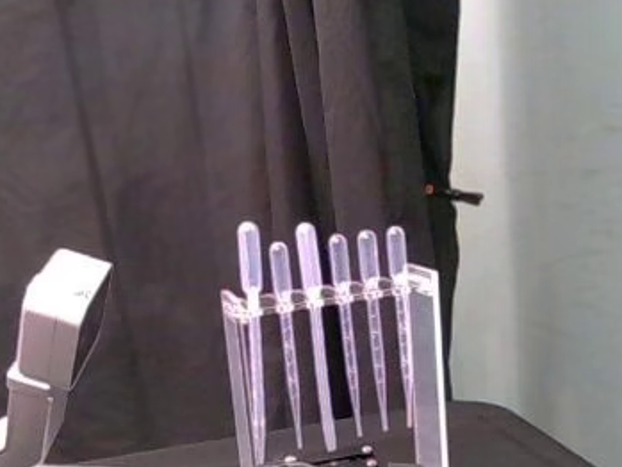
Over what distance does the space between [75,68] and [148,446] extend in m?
0.67

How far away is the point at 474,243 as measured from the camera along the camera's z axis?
1.42 m

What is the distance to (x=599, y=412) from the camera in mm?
1085

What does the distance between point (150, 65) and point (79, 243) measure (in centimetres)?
32.3

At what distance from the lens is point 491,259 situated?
1366 millimetres

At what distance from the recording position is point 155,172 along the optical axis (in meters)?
1.16

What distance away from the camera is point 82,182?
45.67 inches

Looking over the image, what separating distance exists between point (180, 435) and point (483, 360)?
629 millimetres

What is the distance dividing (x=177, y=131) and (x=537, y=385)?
0.76m

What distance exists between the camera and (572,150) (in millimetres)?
1071

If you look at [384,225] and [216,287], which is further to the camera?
[216,287]

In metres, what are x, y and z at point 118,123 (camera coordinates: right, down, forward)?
(-0.321, -0.183, 1.152)

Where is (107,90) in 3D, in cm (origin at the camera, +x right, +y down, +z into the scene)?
(-33.7, -23.8, 114.6)

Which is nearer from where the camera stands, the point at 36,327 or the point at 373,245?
the point at 36,327

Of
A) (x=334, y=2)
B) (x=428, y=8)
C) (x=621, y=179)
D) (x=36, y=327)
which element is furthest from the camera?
(x=428, y=8)

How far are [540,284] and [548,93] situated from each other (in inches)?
12.21

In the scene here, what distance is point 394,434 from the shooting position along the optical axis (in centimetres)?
71.8

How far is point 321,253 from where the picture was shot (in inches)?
38.22

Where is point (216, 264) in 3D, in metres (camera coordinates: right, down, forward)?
(-0.161, 0.053, 1.183)

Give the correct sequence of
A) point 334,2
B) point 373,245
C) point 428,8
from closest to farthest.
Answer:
point 373,245 → point 334,2 → point 428,8

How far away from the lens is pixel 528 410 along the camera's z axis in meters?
1.29

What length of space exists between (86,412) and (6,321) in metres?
0.21

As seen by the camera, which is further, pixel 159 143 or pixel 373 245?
pixel 159 143
